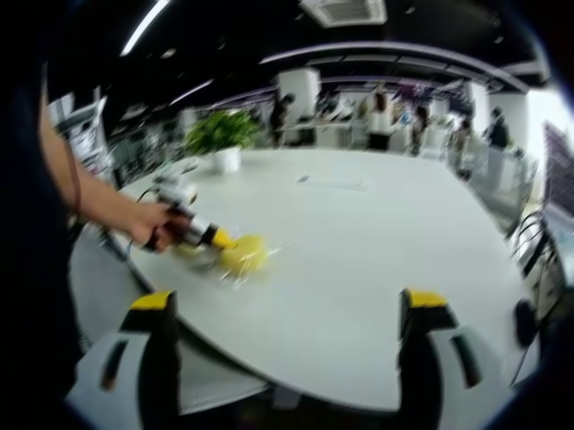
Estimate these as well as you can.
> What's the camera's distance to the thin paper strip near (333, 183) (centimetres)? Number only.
65
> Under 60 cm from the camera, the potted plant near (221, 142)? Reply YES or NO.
NO
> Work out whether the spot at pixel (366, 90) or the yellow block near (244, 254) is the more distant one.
spot at pixel (366, 90)
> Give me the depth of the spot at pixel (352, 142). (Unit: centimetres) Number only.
313
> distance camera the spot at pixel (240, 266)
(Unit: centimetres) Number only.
32
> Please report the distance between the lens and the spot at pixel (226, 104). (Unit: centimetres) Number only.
521
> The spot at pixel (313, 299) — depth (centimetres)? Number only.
26
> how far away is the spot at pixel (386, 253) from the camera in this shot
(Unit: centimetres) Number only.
32
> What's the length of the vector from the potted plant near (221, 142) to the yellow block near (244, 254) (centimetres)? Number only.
70
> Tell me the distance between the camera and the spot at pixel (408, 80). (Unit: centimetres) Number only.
377
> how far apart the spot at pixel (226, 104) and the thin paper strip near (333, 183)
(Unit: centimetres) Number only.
609
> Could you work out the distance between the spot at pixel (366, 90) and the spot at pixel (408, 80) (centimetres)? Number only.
150
